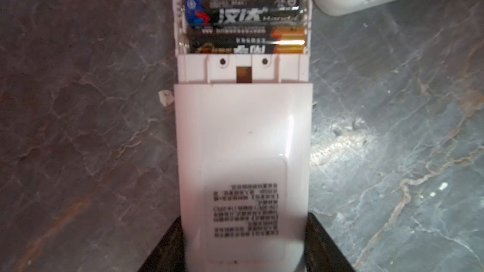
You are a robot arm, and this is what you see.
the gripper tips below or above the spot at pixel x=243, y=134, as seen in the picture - below
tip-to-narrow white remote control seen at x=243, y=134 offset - 0 cm to the right, then 5 cm up, then 0 cm forward
